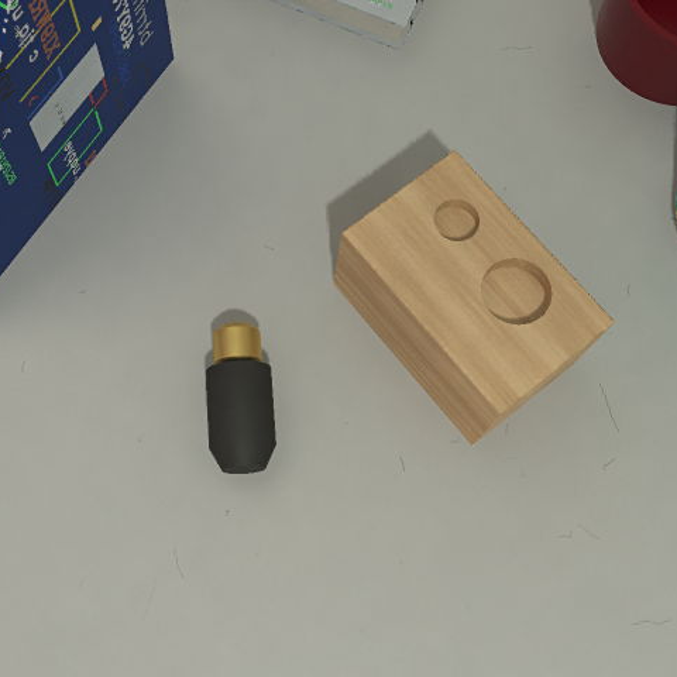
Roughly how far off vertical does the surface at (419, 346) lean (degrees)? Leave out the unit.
0
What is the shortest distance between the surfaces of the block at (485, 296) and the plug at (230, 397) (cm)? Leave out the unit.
3.1
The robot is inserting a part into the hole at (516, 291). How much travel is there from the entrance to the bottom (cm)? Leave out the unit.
0.7
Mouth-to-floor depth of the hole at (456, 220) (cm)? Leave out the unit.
0.5
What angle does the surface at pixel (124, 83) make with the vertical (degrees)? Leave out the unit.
0
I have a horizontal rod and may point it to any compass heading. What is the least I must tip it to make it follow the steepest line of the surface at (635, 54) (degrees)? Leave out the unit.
83
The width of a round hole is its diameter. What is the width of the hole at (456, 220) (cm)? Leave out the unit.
1.3
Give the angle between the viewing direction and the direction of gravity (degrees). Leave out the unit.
18
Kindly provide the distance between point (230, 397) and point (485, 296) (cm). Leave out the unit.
8.0
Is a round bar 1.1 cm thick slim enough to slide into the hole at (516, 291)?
yes
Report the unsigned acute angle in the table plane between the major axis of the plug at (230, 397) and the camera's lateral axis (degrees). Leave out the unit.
85
